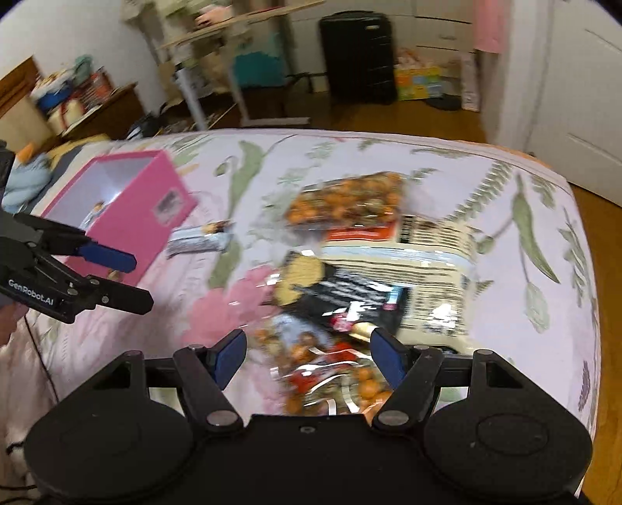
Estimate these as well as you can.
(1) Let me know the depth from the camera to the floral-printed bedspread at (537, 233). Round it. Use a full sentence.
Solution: From where the picture was taken, the floral-printed bedspread at (537, 233) is about 26 centimeters away.
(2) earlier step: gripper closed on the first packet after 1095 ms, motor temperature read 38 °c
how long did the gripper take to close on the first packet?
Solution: it took 1095 ms to close on the first packet.
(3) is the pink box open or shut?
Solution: open
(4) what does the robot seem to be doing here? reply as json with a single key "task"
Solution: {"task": "sorting packaged snacks on a table, probably into a box"}
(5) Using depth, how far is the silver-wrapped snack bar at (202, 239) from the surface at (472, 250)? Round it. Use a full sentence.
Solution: The 3D distance between the silver-wrapped snack bar at (202, 239) and the surface at (472, 250) comes to 30 centimeters.
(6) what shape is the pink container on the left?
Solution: rectangular, like a box
